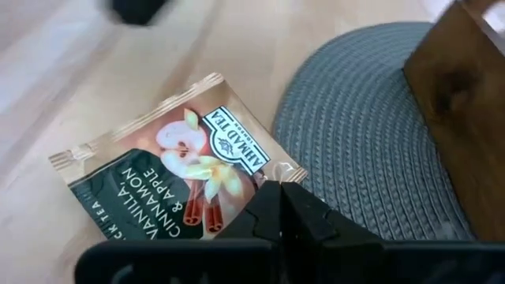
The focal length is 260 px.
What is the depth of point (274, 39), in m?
0.166
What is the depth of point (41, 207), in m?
0.091
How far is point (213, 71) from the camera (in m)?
0.142
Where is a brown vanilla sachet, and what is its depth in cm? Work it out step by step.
Location: (166, 177)
Opposite edges: (92, 217), (264, 129)
Span in the image = sqrt((264 - 92)^2 + (217 - 129)^2) = 193 px
Actual span ≈ 7.3 cm
Distance = focal length * actual span / span in the image = 260 * 7.3 / 193 = 9.8 cm
